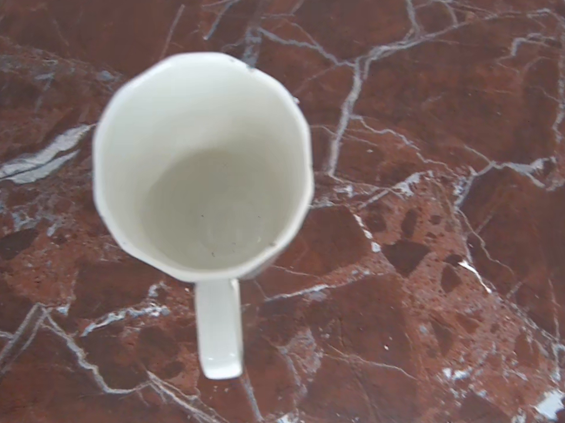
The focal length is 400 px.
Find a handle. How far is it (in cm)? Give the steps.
Location: (215, 294)
Opposite edges: (216, 280), (222, 379)
Size in the image = sqrt((222 - 216)^2 + (379 - 280)^2) = 99 px
True size ≈ 3.8 cm
Distance from the camera = focal length * true size / size in the image = 400 * 3.8 / 99 = 15.4 cm
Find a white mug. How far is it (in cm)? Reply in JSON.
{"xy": [219, 125], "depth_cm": 20.0}
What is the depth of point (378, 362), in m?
0.257
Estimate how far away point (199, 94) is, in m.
0.173
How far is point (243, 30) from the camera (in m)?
0.278
